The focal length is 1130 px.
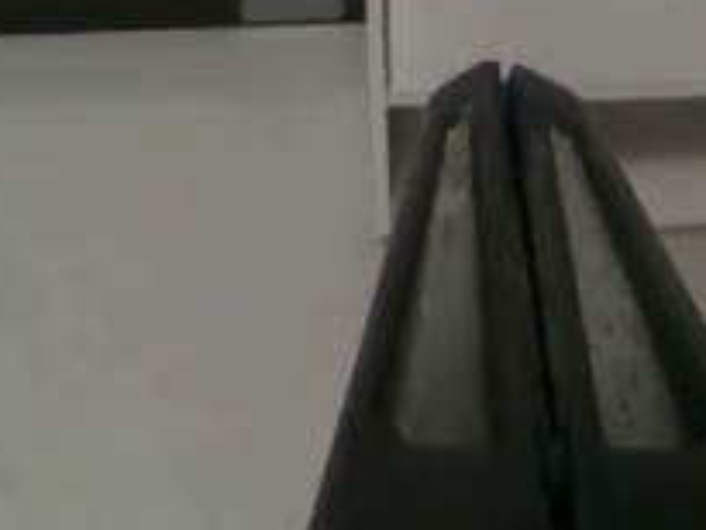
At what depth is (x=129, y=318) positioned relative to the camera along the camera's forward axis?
2.016 feet

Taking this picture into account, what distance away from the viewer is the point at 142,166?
2.232ft

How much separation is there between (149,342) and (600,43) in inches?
10.98

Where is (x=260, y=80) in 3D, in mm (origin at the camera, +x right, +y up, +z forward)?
(-60, 120, 721)

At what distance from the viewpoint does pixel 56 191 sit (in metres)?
0.67

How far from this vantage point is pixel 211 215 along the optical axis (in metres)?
0.66

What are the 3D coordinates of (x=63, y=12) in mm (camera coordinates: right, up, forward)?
(-193, 170, 748)

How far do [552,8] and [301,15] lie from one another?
278mm

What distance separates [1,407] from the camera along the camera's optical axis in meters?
0.58

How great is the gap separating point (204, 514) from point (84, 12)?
368 mm

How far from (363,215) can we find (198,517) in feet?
0.66

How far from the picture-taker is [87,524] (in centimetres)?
54.2

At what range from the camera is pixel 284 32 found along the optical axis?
2.445ft

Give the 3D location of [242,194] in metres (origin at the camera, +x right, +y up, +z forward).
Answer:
(-0.065, 0.043, 0.665)

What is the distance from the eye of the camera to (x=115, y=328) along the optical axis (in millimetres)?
612

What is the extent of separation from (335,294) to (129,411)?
12.4cm

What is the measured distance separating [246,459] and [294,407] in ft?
0.12

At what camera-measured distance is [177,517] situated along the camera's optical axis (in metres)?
0.54
